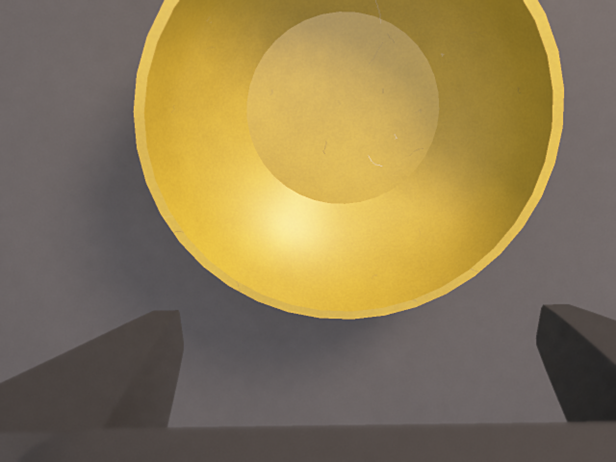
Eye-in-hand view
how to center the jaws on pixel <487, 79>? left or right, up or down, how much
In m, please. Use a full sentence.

In the plane perpendicular to the gripper's axis, the tool must move to align with pixel <487, 79> by 0.044 m right and 0.043 m up.

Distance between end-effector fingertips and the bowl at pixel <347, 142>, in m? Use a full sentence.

The bowl sits 0.085 m from the gripper's fingertips.

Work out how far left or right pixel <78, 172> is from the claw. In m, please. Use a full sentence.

Relative to the jaws, the side-to-side position of pixel <78, 172> is 0.095 m left.

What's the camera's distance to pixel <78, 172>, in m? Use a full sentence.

The scene depth at pixel <78, 172> is 0.208 m.

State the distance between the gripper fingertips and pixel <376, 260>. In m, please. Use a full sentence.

The gap from the gripper tips to pixel <376, 260> is around 0.071 m.

